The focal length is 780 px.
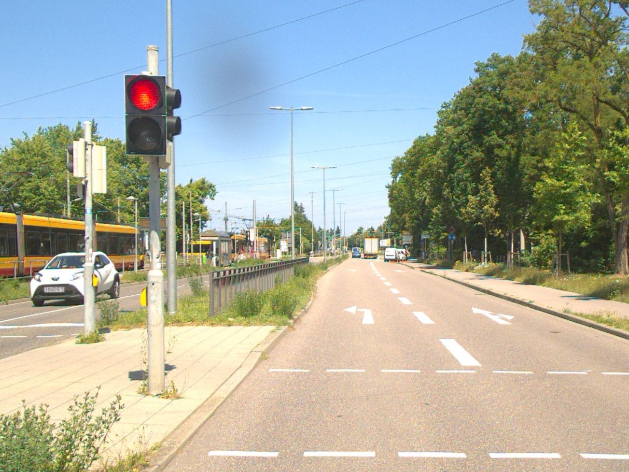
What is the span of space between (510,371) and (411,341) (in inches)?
131

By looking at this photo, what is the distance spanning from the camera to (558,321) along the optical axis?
53.7 feet

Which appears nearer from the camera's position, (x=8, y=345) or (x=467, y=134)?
(x=8, y=345)

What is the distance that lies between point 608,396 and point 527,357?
2.91 meters

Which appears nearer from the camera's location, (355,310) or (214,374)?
(214,374)

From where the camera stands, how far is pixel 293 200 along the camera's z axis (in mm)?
42003

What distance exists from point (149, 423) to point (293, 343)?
6200mm

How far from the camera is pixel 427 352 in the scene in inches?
450

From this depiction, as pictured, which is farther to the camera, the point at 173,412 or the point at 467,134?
the point at 467,134

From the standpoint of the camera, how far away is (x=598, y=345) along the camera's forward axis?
1222 centimetres

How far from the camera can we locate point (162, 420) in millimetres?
6782

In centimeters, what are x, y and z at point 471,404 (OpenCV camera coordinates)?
(154, 157, 751)

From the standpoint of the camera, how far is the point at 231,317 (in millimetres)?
15399

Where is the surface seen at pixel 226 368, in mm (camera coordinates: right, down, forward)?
(-1080, 1555, 9662)

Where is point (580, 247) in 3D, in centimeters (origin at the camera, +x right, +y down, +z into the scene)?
(1468, 61, 4195)

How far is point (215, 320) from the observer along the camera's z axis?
15002 millimetres

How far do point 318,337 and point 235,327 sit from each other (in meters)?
1.72

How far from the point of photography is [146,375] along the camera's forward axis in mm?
9030

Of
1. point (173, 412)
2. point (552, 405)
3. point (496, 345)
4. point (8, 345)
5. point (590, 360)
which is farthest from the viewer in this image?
point (8, 345)

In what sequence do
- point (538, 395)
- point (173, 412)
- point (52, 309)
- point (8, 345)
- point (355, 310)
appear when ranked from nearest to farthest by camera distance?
1. point (173, 412)
2. point (538, 395)
3. point (8, 345)
4. point (355, 310)
5. point (52, 309)

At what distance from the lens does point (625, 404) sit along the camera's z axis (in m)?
7.49

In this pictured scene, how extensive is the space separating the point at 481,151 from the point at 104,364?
170 ft

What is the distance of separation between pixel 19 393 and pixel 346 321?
9.56 metres
